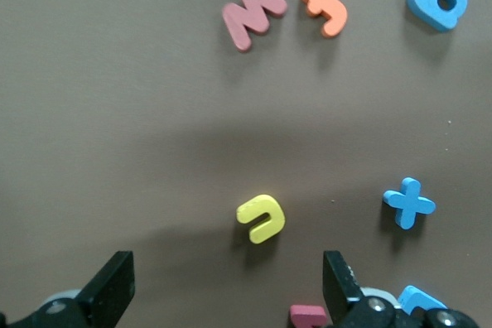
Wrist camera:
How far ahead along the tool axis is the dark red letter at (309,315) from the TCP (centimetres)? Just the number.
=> 2.5
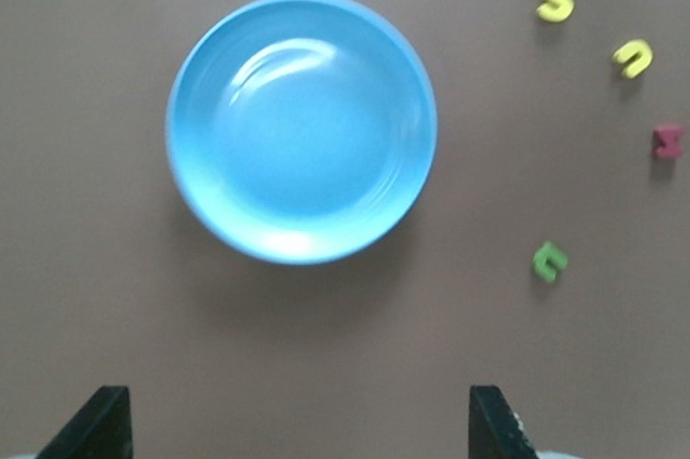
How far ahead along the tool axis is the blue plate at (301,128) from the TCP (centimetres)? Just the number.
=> 28.4
